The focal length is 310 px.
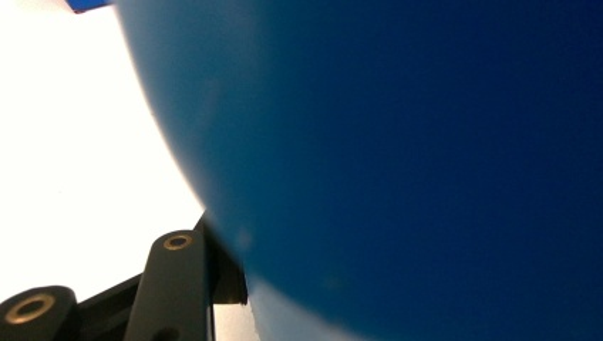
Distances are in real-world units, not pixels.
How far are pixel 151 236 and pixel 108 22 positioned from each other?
0.25 metres

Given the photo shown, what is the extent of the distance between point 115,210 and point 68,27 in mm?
229

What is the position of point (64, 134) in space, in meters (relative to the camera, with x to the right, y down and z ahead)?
(-0.161, -0.024, 0.209)

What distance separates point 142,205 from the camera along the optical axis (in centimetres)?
17.8

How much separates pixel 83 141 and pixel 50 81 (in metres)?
0.08

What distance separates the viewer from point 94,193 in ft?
0.59

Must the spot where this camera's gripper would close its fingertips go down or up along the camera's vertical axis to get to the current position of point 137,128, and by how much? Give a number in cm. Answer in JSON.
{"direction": "up", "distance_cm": 3.6}

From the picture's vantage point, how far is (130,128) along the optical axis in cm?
21.4

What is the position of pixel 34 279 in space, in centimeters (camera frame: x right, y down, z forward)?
(-13.1, 5.4, 15.0)

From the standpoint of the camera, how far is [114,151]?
0.20 meters

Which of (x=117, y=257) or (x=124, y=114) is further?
(x=124, y=114)

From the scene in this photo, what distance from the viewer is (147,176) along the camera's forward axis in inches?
7.47

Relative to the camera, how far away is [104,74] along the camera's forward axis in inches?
9.88

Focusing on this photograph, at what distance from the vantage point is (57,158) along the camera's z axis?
19.6 cm

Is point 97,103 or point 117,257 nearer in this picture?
point 117,257

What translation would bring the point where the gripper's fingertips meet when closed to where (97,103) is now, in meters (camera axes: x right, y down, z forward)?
(-0.161, -0.057, 0.117)

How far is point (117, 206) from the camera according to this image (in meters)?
0.18

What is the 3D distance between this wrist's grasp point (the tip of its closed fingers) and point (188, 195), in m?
0.10

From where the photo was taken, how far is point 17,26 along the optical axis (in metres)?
0.29

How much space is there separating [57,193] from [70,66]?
0.14 m

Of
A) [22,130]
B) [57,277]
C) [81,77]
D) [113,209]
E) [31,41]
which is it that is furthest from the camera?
[31,41]

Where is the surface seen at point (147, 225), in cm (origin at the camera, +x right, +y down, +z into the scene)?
(-8.5, 3.0, 17.0)

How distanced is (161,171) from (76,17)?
234 mm

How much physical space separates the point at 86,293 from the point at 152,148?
93mm

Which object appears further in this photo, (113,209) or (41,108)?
(41,108)

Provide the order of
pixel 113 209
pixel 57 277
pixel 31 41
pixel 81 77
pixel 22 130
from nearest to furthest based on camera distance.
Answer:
1. pixel 57 277
2. pixel 113 209
3. pixel 22 130
4. pixel 81 77
5. pixel 31 41
